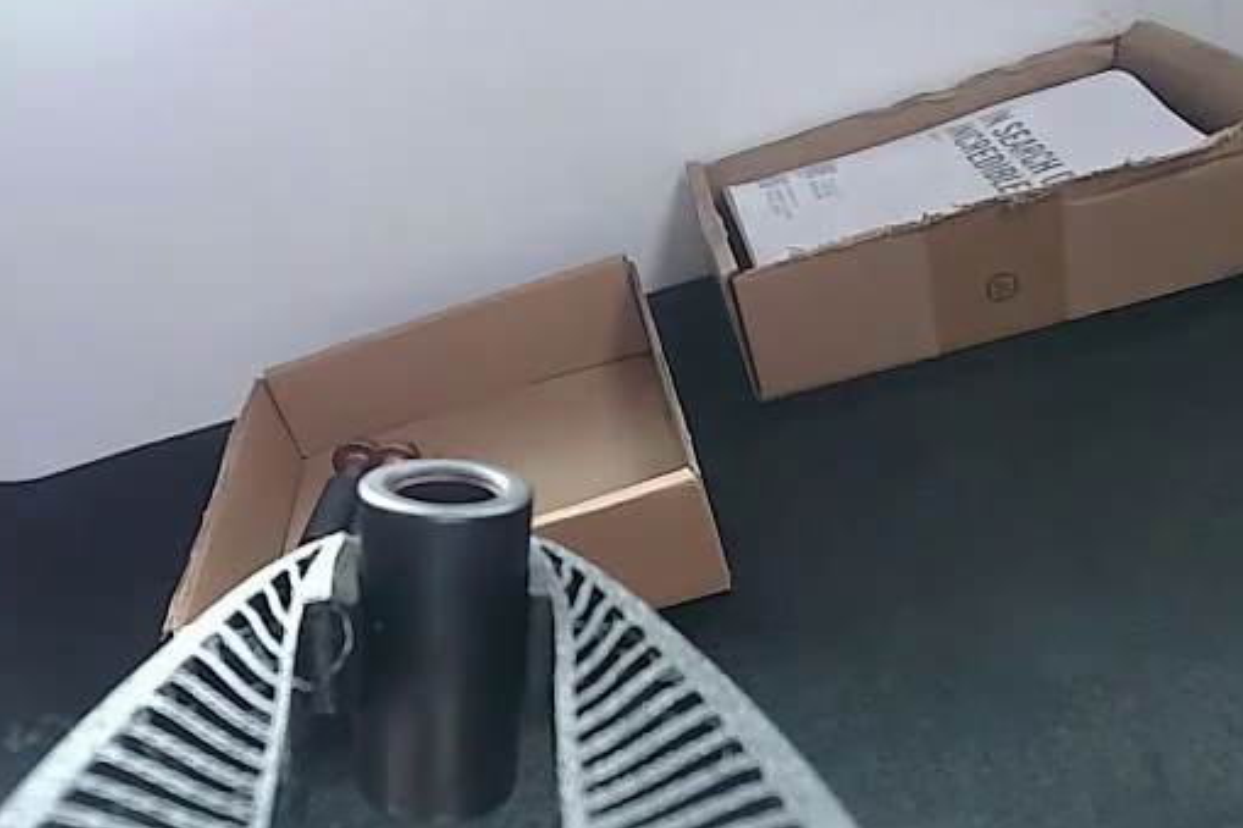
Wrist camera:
the black cylindrical sleeve grip opening:
1.9 cm
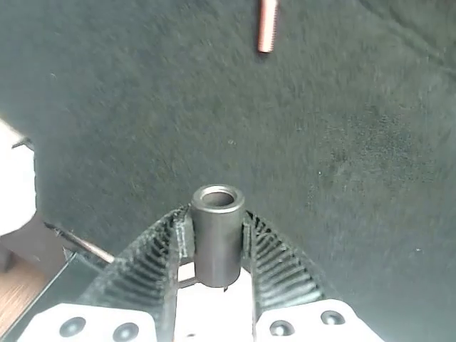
the gray sleeve grip opening:
1.8 cm
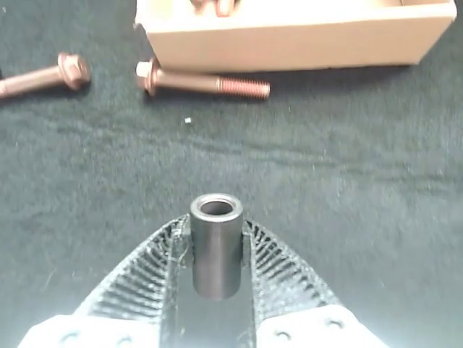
the grey sleeve grip opening:
1.8 cm
